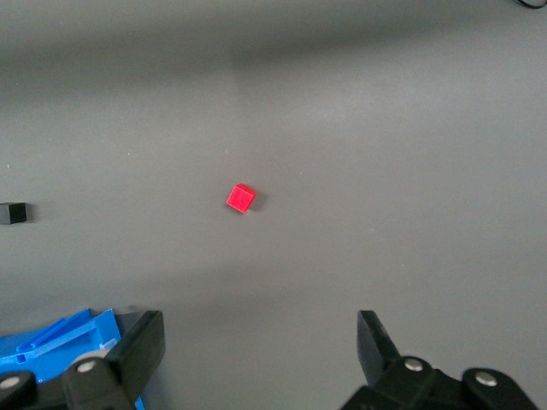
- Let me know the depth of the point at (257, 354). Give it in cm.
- 62.4cm from the camera.
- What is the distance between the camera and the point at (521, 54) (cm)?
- 53.6cm or so.
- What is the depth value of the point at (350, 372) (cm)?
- About 62.2cm.
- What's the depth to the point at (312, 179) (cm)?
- It's 57.7cm away.
